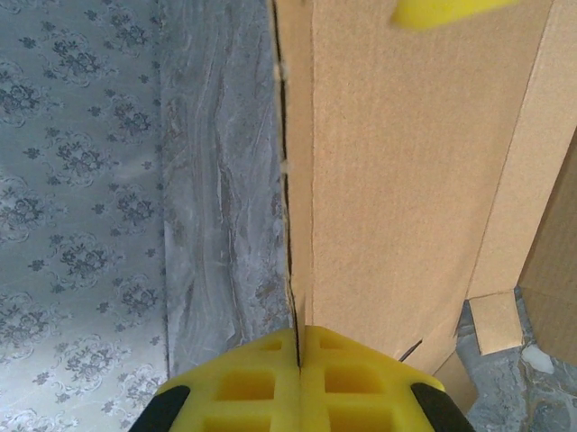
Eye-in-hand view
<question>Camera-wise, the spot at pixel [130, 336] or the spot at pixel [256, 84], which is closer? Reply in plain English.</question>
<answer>That would be the spot at pixel [256, 84].</answer>
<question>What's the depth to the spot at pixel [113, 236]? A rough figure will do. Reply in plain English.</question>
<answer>The depth is 425mm.</answer>
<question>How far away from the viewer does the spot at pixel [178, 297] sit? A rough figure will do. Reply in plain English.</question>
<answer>The spot at pixel [178, 297] sits about 455mm away.</answer>
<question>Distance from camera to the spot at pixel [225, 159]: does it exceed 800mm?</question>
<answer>no</answer>
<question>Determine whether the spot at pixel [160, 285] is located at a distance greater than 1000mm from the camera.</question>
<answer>no</answer>
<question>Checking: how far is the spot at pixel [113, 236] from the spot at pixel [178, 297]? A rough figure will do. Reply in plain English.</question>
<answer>Close to 110mm.</answer>
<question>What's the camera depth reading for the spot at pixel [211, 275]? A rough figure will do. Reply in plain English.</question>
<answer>About 419mm from the camera.</answer>
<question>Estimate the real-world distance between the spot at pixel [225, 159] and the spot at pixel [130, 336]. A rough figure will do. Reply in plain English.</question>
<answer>About 250mm, straight-line.</answer>
